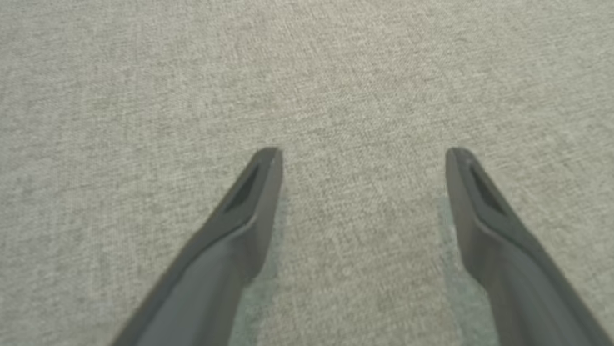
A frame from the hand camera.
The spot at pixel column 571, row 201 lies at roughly 11.1 centimeters from the camera.
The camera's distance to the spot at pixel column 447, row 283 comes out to 10.0 centimeters.
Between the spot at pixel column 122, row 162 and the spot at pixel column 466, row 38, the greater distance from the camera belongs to the spot at pixel column 466, row 38.
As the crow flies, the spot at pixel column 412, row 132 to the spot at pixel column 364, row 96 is 2.2 centimeters.
